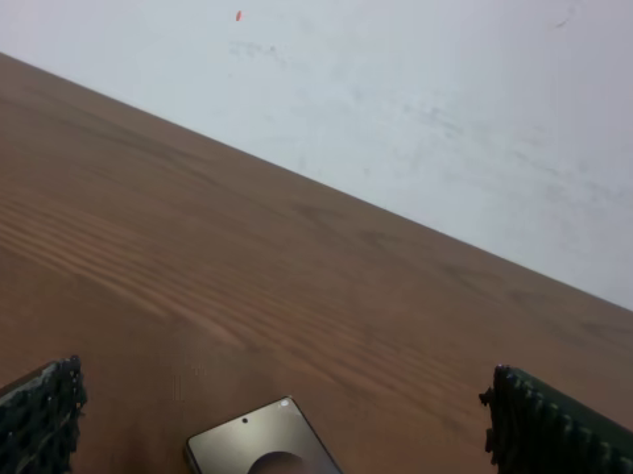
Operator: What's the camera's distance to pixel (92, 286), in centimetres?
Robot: approximately 30.9 centimetres
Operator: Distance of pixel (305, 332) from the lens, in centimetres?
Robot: approximately 35.7 centimetres
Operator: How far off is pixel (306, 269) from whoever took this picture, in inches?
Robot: approximately 17.0 inches
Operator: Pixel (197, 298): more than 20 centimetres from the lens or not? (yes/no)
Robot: yes
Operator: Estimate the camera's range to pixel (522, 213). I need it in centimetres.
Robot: approximately 62.1 centimetres
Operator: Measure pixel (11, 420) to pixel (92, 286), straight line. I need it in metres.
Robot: approximately 0.268 metres
